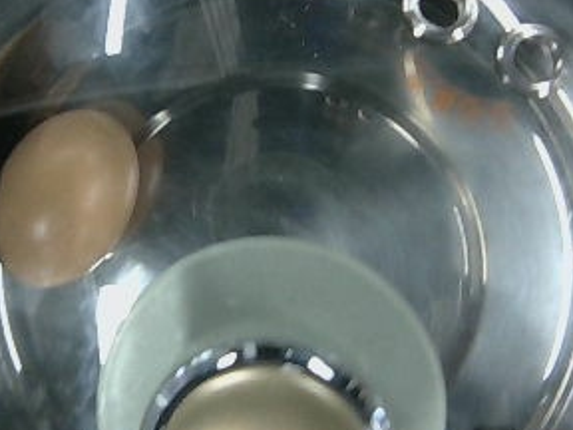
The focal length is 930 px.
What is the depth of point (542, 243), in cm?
28.3
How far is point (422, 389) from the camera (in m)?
0.18
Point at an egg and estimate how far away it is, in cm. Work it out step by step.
Pixel: (64, 206)
Edges: (65, 114), (65, 283)
Span in the image = 283 − 114 = 169 px
Actual span ≈ 5.2 cm
Distance = focal length × actual span ÷ span in the image = 930 × 5.2 ÷ 169 = 28.6 cm
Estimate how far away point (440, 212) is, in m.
0.30
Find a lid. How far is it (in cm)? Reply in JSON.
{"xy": [319, 132], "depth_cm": 30.1}
